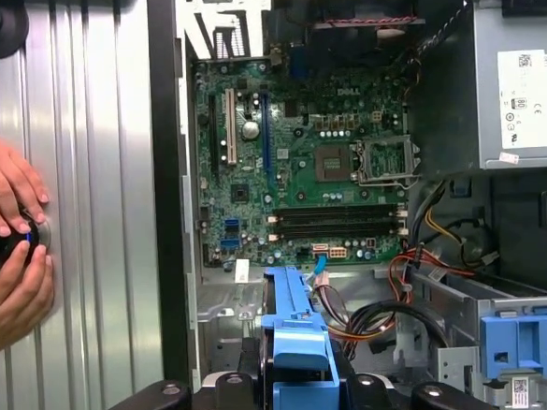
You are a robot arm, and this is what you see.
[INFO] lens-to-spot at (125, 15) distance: 456 millimetres
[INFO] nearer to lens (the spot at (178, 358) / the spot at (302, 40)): the spot at (178, 358)
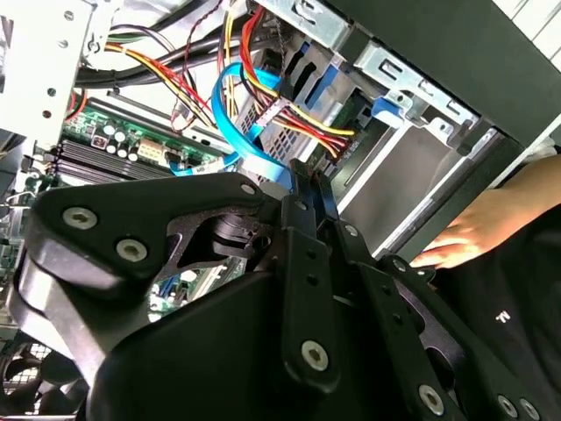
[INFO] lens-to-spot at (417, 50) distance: 147 millimetres
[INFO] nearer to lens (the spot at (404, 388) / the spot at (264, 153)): the spot at (404, 388)
